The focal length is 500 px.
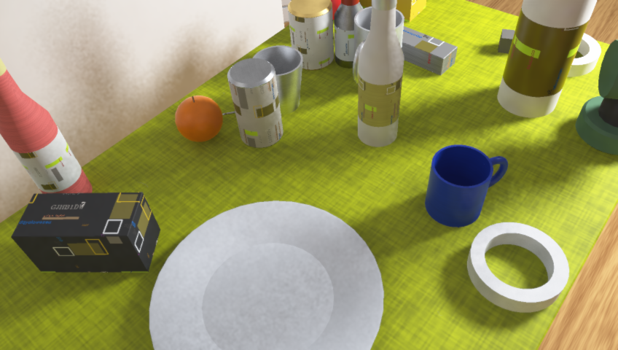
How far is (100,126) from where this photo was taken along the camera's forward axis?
3.642 feet

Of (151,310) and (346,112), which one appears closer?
(151,310)

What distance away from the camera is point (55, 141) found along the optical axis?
0.634 m

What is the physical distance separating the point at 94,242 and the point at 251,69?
0.301m

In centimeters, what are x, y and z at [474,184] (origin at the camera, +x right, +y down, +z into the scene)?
(21.8, 1.2, 66.0)

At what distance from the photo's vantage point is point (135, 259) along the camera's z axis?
0.603m

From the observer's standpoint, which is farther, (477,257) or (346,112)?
(346,112)

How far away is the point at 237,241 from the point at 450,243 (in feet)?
0.879

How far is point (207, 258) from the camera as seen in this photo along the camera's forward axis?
0.622m

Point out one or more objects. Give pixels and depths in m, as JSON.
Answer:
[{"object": "block", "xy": [506, 41], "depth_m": 0.866}, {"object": "cup", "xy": [286, 81], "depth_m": 0.751}, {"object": "mug", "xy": [460, 172], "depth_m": 0.663}, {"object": "plate", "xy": [268, 284], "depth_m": 0.599}]

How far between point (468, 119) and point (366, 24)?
0.226 m

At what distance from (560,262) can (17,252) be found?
675 millimetres

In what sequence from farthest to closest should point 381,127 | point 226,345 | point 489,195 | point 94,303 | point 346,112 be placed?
point 346,112
point 381,127
point 489,195
point 94,303
point 226,345

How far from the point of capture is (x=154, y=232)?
2.116 ft

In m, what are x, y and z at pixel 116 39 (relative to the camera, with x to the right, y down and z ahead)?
(-0.401, -0.282, 1.044)

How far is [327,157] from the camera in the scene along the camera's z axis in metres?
0.738

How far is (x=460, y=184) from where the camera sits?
2.230 ft

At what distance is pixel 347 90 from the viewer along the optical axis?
2.761 feet
